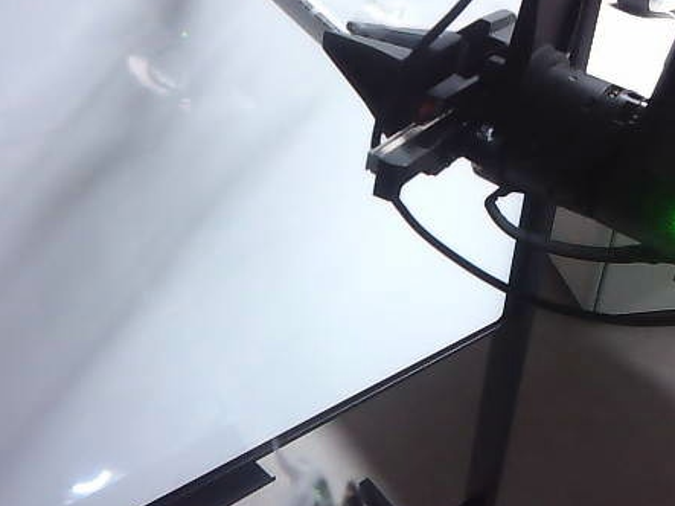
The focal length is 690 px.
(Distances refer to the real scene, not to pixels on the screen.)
The segment joining point <538, 412> and point <0, 92> has a length of 137cm.
The additional distance from the camera to point <538, 412>, beyond point <229, 352>, is 98cm.
Of point <486, 320> and point <384, 410>, nearest the camera position is point <486, 320>.
The range from the camera to point <319, 272> is 55cm.
In camera coordinates, point <0, 92> has a depth of 36cm.
The range from the camera to point <182, 107> is 41cm.
